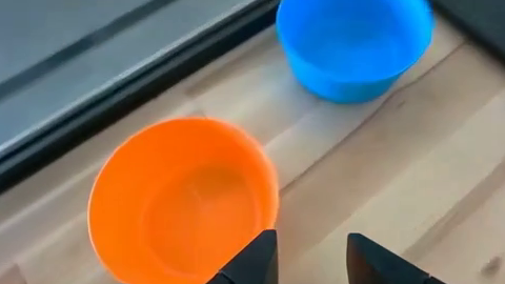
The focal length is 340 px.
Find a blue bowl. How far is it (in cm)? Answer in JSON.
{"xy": [356, 38], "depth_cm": 31.4}
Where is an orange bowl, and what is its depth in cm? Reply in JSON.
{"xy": [184, 203], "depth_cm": 25.9}
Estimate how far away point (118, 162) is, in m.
0.229
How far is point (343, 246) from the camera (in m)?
0.248
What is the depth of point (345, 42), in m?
0.313
